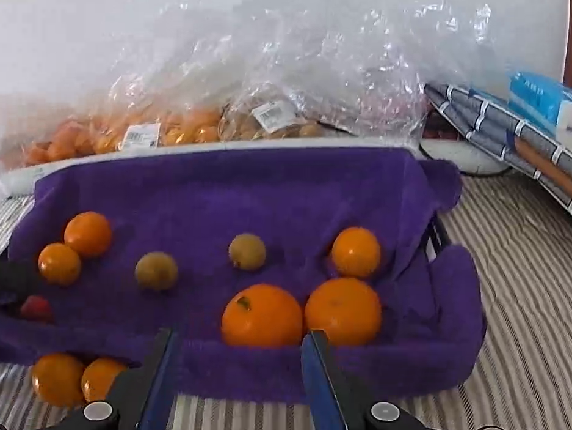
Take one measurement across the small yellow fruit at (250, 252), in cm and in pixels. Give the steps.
True size ≈ 2.5 cm
Edges: (228, 252), (265, 252)
Size in the image = 265 - 228 = 37 px
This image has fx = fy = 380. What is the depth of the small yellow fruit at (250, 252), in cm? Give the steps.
Depth = focal length * true size / size in the image = 380 * 2.5 / 37 = 25.7 cm
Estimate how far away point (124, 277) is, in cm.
26.9
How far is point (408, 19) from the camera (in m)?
0.264
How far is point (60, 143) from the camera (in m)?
0.445
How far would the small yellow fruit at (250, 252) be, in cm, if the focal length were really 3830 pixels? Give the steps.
Depth = focal length * true size / size in the image = 3830 * 2.5 / 37 = 258.8 cm
